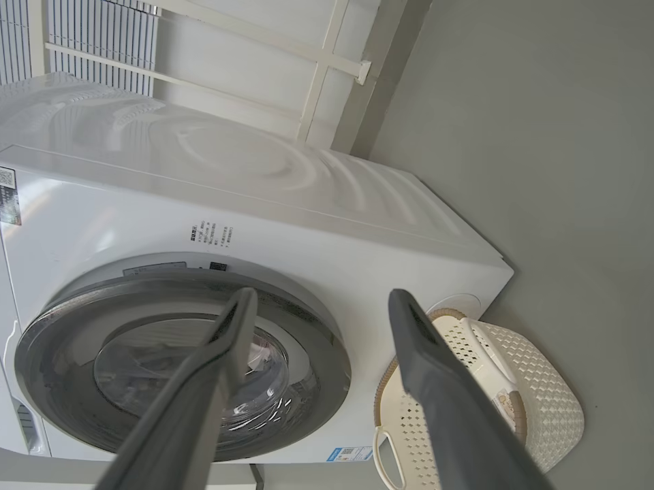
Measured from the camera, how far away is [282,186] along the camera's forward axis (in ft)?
1.819

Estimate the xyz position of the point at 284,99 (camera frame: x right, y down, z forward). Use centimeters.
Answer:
(-17.2, -57.5, 135.2)

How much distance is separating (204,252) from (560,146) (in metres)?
0.575

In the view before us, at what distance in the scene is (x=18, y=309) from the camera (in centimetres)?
41.8

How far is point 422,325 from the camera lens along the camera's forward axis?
91 mm

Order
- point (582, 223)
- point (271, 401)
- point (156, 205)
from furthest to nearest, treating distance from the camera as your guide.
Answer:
1. point (271, 401)
2. point (582, 223)
3. point (156, 205)

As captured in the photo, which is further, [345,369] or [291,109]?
[291,109]

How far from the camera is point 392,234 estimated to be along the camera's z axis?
52.2cm

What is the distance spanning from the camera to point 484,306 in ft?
1.906

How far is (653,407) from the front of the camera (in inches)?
14.14

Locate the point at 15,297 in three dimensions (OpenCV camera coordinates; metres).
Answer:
(-0.414, 0.068, 0.409)

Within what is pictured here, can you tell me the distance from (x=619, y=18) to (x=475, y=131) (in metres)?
0.297

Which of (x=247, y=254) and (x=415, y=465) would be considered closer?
(x=247, y=254)

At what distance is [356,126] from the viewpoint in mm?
1257

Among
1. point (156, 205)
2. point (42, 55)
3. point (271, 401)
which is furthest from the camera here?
point (42, 55)

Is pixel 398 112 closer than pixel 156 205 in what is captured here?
No

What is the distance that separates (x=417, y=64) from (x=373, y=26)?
0.327 meters

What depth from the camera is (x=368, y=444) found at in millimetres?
741

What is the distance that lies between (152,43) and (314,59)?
0.566 meters

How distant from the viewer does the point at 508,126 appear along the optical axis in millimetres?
678

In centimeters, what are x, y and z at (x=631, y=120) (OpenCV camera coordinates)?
(40.6, -16.6, 46.0)

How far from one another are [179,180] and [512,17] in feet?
2.489

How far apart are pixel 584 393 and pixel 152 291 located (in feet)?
1.865
